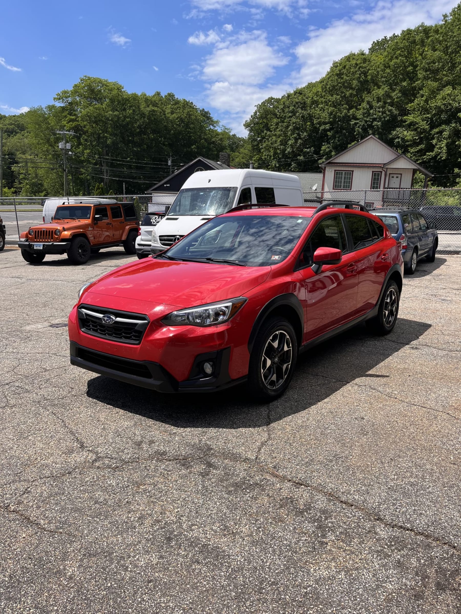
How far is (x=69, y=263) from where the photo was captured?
548 inches

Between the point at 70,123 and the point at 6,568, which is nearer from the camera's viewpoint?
the point at 6,568

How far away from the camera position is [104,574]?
7.00ft

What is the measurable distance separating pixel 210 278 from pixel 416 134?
5090cm

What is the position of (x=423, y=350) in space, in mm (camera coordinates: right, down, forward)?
(2310, 526, 5547)

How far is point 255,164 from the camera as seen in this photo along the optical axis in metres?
70.2

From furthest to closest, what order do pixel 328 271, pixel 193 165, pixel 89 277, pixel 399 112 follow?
1. pixel 399 112
2. pixel 193 165
3. pixel 89 277
4. pixel 328 271

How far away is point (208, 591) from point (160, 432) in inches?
59.7

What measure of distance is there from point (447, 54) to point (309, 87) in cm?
1995

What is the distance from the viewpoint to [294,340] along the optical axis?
4.12 metres

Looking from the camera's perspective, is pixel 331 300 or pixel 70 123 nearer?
pixel 331 300

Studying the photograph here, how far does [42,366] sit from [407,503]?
3798mm

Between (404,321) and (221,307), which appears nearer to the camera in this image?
(221,307)

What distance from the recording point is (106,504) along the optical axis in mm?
2633

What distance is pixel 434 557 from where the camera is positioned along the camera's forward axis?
2.24 metres

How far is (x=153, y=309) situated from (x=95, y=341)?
622 millimetres

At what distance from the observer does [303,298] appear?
13.9ft

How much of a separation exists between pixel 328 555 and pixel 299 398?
1.91m

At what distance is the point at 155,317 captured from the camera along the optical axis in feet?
11.3

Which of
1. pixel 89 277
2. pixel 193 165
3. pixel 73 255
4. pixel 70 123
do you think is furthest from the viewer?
pixel 70 123

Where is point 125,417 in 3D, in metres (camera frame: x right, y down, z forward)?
(-0.84, 0.88, 3.69)

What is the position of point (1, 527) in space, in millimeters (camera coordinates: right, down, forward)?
(-1217, 1170, 2459)

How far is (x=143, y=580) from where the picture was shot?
2.10 m
